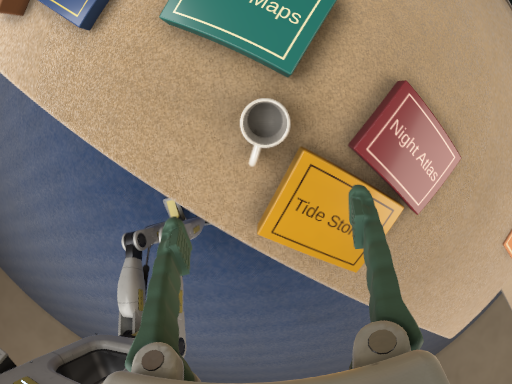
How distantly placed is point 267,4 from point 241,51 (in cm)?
8.1

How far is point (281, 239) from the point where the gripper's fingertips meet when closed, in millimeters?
226

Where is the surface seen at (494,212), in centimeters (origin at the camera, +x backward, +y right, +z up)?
(-39.7, 64.5, -5.5)

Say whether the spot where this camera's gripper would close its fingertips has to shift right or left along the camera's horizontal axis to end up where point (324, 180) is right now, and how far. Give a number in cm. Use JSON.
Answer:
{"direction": "right", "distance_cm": 9.7}

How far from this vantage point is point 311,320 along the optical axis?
5.958 ft

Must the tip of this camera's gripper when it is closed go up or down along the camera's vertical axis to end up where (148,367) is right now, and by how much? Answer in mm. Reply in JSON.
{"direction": "down", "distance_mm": 38}

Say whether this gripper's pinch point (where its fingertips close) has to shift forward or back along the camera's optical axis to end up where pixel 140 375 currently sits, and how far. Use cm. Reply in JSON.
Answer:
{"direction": "back", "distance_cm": 12.6}

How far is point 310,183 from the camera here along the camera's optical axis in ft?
1.16

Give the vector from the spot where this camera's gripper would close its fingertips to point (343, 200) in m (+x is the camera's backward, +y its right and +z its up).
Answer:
(-0.185, 0.133, 0.008)

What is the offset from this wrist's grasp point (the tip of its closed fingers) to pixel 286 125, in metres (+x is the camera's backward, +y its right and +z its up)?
(-0.128, 0.033, 0.110)

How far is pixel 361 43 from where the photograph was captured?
0.30m

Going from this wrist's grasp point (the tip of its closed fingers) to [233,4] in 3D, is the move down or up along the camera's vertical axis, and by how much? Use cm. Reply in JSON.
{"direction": "up", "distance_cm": 28.2}

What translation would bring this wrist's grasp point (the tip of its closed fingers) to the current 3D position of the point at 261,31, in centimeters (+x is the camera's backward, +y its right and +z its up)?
(-9.3, 0.0, 24.0)

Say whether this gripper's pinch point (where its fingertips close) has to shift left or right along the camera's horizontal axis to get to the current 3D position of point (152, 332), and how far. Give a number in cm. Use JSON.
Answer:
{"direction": "left", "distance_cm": 5.0}

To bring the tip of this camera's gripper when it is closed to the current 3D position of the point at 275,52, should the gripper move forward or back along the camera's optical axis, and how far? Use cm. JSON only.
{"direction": "forward", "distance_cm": 10.4}

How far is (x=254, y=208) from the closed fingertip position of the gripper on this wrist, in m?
0.23

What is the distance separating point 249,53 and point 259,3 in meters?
0.08

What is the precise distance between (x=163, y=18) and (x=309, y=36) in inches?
8.41

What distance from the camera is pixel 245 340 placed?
1.96 m

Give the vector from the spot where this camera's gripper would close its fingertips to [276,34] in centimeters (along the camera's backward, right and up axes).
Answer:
(-9.4, 2.0, 23.6)
